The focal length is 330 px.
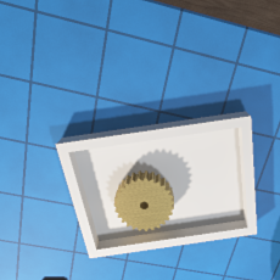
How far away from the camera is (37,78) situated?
274 mm

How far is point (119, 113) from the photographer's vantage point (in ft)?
0.91

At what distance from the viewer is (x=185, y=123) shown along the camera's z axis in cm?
26.5

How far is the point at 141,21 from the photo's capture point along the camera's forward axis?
256 mm

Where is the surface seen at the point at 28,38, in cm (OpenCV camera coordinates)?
(-8.0, -7.4, 26.5)

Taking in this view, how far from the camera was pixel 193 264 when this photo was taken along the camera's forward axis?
0.32 m

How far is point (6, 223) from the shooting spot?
31.6 centimetres

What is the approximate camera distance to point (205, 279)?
1.066 feet

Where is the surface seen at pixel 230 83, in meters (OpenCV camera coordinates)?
(0.073, -0.045, 0.264)

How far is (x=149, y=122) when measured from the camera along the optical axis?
278mm

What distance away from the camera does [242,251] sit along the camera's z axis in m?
0.31

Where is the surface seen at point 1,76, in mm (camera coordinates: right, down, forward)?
(-104, -48, 275)
